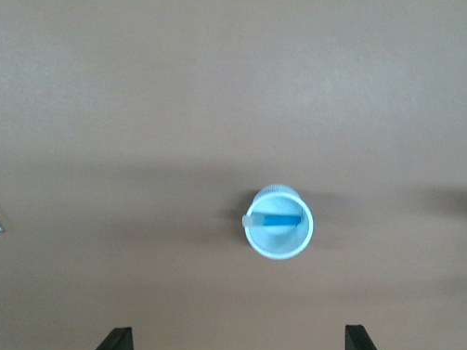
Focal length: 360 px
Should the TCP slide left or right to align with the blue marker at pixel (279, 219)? Right
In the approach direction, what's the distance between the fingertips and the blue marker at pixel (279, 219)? 384 millimeters
